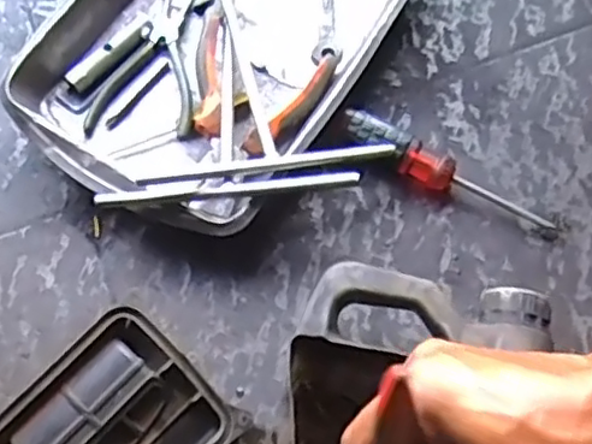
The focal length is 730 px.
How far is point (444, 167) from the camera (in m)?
0.559
